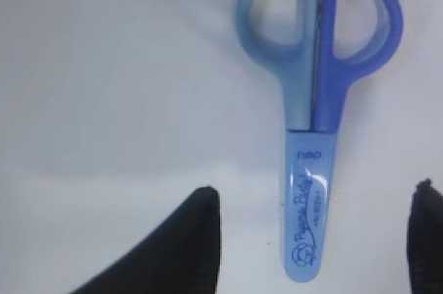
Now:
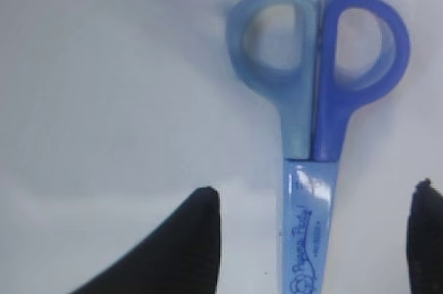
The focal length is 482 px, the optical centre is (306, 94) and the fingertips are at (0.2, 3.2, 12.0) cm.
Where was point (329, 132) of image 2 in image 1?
[329, 103]
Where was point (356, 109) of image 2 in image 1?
[353, 81]
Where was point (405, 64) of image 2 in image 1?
[398, 39]
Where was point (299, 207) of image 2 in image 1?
[300, 176]
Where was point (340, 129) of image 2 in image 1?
[339, 101]
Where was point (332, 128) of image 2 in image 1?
[331, 100]
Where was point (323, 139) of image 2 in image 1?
[323, 111]
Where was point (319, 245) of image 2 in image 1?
[319, 215]
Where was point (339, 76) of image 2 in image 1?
[337, 51]
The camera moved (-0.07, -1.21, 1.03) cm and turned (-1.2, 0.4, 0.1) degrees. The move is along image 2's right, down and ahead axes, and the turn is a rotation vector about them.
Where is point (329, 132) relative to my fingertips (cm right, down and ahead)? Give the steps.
Match in image 1: (329, 103)
Lens distortion: small
With the camera's turn undone = (329, 103) rotated by (1.2, -0.4, -0.1) degrees = (326, 93)
Shift in y = 93 - 132 = -39 px
Pixels from centre = 93 - 94 = -1 px
Depth = (focal length * move down - pixels from centre * move ahead) / shift = (482 * (-1.21) - (-1) * 1.03) / (-39) = (-583.22 - (-1.03)) / (-39) = -582.19 / (-39) = 14.9 cm
Right of the camera = (x - centre x) * depth / focal length = (329 - 306) * 14.9 / 482 = 0.7 cm
Down from the camera = (y - centre y) * depth / focal length = (132 - 94) * 14.9 / 482 = 1.2 cm
Offset = (right, down, depth) - fingertips = (0.7, 1.2, 14.9) - (0.2, 3.2, 12.0) = (0.5, -2.0, 2.9) cm
Between the fingers? no
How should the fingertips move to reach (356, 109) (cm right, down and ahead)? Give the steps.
Match in image 1: (353, 81)
Lens distortion: small
With the camera's turn undone = (353, 81) rotated by (1.2, -0.4, -0.1) degrees = (350, 71)
Shift in y = 71 - 109 = -38 px
Pixels from centre = 71 - 94 = -23 px
Depth = (focal length * move down - pixels from centre * move ahead) / shift = (482 * (-1.21) - (-23) * 1.03) / (-38) = (-583.22 - (-23.69)) / (-38) = -559.53 / (-38) = 14.7 cm
Right of the camera = (x - centre x) * depth / focal length = (356 - 306) * 14.7 / 482 = 1.5 cm
Down from the camera = (y - centre y) * depth / focal length = (109 - 94) * 14.7 / 482 = 0.5 cm
Offset = (right, down, depth) - fingertips = (1.5, 0.5, 14.7) - (0.2, 3.2, 12.0) = (1.3, -2.7, 2.7) cm
Between the fingers? no
